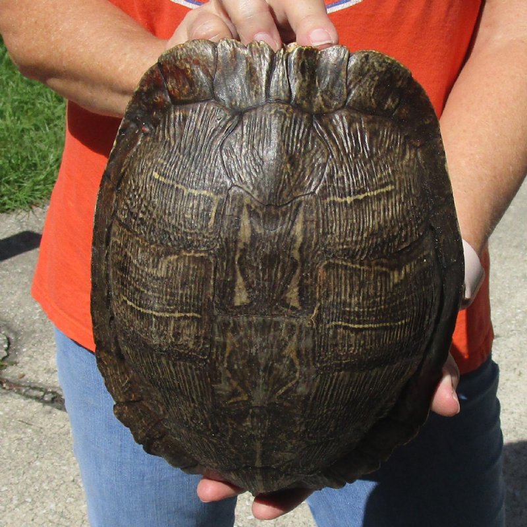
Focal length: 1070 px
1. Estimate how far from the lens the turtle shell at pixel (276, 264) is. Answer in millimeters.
about 593 mm
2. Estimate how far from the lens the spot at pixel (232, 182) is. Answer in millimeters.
about 590 mm
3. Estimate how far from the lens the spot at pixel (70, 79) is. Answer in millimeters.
about 674 mm
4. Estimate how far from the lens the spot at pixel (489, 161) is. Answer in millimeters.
about 690 mm
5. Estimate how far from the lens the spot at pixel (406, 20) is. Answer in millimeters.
about 700 mm
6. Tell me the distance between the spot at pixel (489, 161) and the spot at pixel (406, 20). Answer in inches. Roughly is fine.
about 4 in
